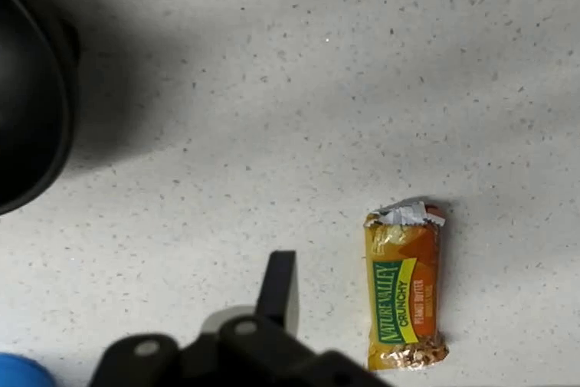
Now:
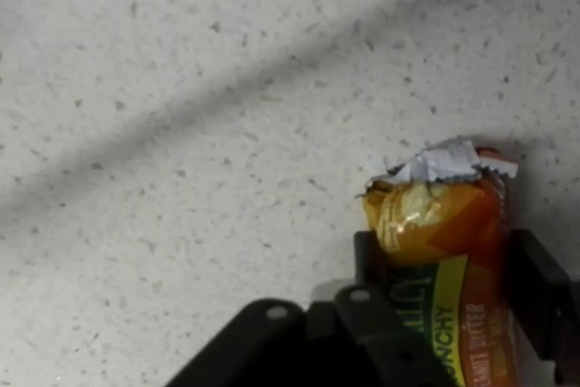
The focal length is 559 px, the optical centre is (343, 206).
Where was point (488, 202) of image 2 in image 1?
[429, 234]
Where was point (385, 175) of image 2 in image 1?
[379, 215]
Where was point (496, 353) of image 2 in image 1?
[428, 305]
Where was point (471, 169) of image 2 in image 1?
[422, 220]
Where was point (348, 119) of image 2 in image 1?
[365, 186]
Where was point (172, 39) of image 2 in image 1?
[282, 141]
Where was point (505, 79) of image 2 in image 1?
[447, 175]
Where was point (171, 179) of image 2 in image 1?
[266, 205]
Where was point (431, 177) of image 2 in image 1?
[403, 222]
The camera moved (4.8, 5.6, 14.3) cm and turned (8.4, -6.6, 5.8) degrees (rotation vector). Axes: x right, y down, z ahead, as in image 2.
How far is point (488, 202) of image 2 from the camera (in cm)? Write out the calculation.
In image 1: (429, 234)
Lens distortion: small
Corrected for the turn = (429, 234) rotated by (-8.4, 6.6, -5.8) degrees = (505, 306)
Parallax in y = 306 - 202 = 104 px
Pixels from centre = 306 - 206 = 100 px
Depth = (focal length * move down - pixels from centre * move ahead) / parallax = (559 * 5.6 - 100 * 14.3) / 104 = (3130.4 - 1430) / 104 = 1700.4 / 104 = 16.4 cm
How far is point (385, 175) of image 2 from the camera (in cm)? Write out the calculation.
In image 1: (379, 215)
Lens distortion: small
Corrected for the turn = (379, 215) rotated by (-8.4, 6.6, -5.8) degrees = (450, 291)
Parallax in y = 291 - 175 = 116 px
Pixels from centre = 291 - 206 = 85 px
Depth = (focal length * move down - pixels from centre * move ahead) / parallax = (559 * 5.6 - 85 * 14.3) / 116 = (3130.4 - 1215.5) / 116 = 1914.9 / 116 = 16.5 cm
